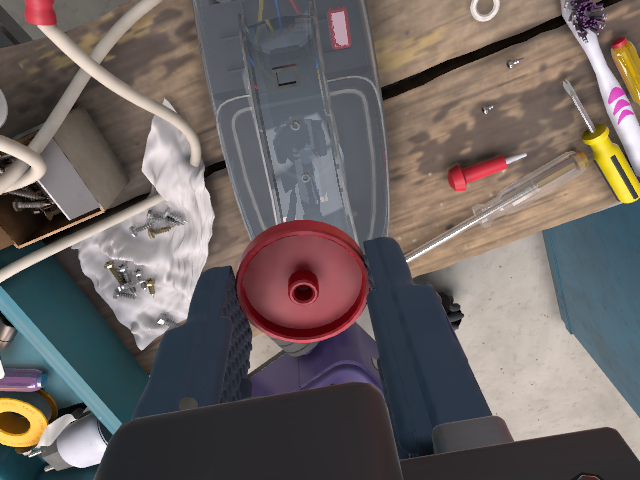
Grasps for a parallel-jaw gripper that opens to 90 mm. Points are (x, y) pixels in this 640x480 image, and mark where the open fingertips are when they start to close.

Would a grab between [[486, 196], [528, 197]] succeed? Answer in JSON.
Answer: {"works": false, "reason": "too_narrow"}

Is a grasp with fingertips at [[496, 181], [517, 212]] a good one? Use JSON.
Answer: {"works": true}

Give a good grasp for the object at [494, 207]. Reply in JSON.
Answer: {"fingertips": [[476, 185], [500, 227]]}

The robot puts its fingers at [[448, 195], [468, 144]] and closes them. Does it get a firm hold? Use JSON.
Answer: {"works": true}

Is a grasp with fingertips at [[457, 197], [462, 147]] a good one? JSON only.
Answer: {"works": true}

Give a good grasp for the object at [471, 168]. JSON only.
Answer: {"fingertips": [[479, 188], [480, 145]]}

